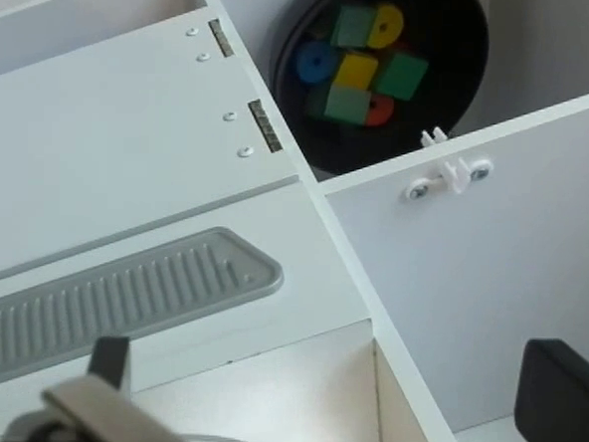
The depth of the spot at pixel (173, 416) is 0.278 m.
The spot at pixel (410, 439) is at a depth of 0.281 m.
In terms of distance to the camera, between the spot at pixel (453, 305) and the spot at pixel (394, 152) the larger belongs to the spot at pixel (394, 152).
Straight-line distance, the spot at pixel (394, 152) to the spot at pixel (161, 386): 0.453 m.
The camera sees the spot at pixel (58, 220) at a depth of 0.342 m.
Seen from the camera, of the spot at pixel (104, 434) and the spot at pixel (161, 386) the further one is the spot at pixel (161, 386).
